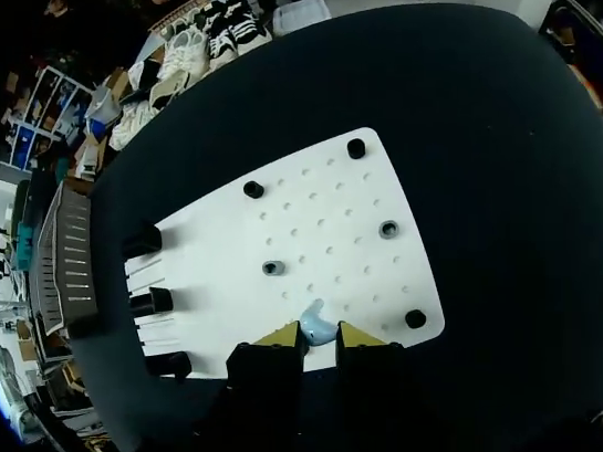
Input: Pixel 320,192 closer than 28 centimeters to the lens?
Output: yep
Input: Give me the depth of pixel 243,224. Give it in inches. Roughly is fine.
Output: 7
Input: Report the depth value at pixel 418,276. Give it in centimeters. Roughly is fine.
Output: 13
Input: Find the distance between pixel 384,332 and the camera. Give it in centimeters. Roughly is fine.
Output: 14
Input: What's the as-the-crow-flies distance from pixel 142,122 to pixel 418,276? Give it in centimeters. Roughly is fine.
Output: 89
